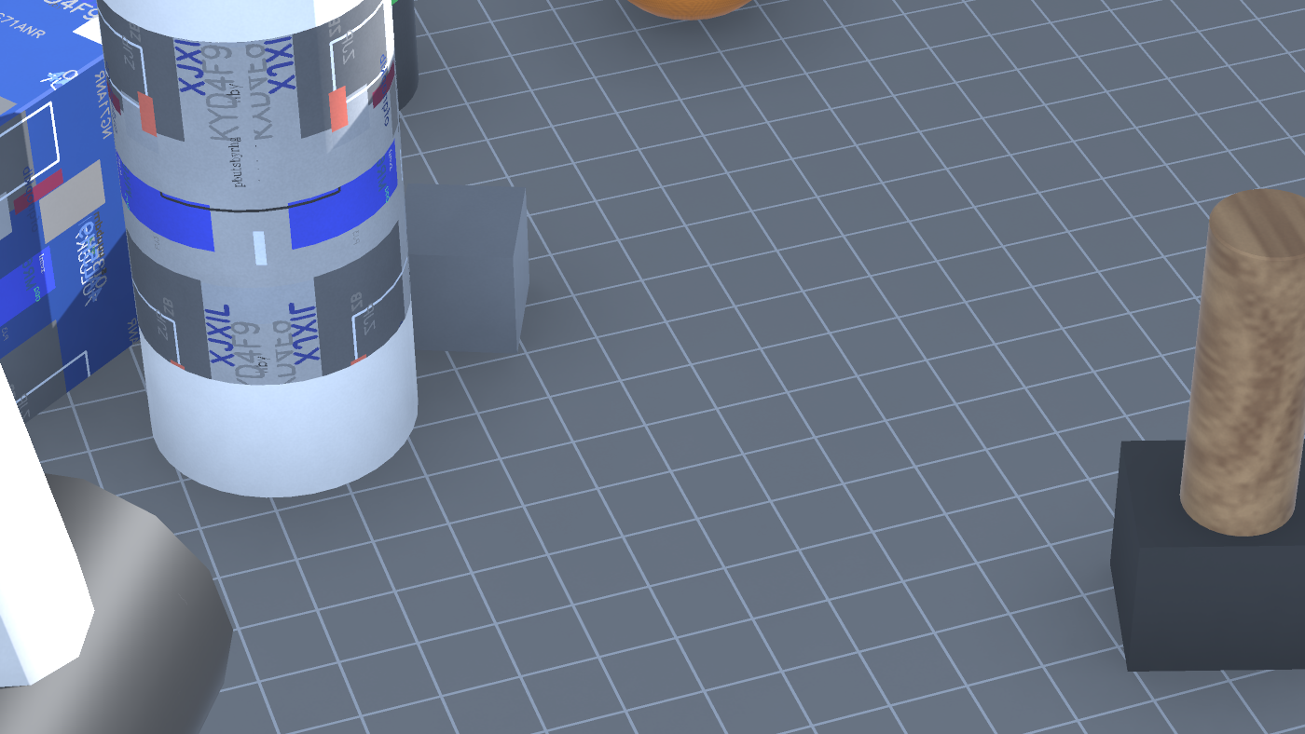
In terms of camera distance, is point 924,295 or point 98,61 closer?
point 98,61

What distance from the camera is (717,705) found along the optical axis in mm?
914

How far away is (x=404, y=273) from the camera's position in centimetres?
97.1

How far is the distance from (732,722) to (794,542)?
72 mm

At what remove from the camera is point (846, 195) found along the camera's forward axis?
1.09 m

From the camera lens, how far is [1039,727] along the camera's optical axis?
0.91 meters

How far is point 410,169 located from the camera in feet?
3.62

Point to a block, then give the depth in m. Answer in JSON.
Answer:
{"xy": [467, 266], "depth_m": 1.012}

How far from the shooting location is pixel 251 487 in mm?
979

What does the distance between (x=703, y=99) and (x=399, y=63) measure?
0.320ft

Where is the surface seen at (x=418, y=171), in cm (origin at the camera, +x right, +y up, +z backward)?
(-7.3, 6.1, -110.2)

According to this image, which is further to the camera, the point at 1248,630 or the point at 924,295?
the point at 924,295

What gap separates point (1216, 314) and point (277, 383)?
0.26 meters

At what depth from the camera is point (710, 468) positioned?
0.99 meters

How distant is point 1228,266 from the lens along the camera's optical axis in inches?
33.50

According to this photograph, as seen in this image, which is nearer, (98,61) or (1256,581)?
(1256,581)

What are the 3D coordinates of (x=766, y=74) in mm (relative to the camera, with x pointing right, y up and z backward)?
(37, 94, -1142)

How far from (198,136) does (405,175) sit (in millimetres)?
198
